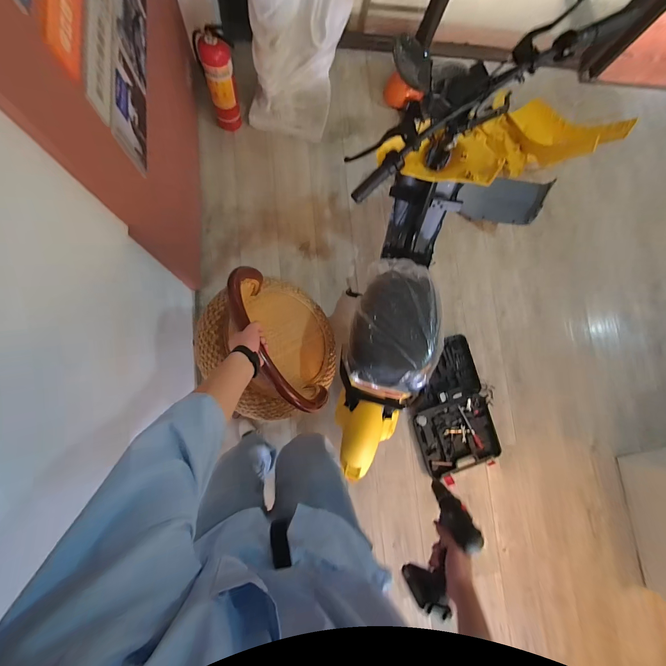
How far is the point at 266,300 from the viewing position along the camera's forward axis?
3.323 feet

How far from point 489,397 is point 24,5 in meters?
1.967

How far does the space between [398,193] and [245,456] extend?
3.845 ft

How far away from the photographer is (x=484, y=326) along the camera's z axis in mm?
1730

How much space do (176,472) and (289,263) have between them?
1.317m

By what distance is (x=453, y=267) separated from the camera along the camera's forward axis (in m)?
1.729

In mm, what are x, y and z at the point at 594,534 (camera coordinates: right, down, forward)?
(1397, 1076, 1605)

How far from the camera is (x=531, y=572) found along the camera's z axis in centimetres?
155.9

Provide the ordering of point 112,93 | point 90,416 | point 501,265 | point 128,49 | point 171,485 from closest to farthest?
point 171,485 < point 90,416 < point 112,93 < point 128,49 < point 501,265

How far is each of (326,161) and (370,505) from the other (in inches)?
69.65

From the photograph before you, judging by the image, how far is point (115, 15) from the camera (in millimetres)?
739

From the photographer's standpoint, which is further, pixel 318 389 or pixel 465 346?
pixel 465 346

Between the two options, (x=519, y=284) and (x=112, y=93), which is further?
(x=519, y=284)

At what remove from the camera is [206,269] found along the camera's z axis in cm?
145.7

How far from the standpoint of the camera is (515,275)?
182.2 centimetres

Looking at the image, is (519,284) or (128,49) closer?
(128,49)

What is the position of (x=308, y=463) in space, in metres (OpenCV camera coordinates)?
(-0.063, 0.330, 0.760)

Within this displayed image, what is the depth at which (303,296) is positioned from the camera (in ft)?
3.654

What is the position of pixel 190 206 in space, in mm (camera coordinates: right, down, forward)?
(-663, -588, 1402)

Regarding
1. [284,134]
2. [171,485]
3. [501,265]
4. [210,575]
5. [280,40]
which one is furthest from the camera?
[501,265]

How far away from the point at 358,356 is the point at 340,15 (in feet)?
4.597

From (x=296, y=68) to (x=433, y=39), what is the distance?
0.899 meters

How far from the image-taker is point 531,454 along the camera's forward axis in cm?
164.2
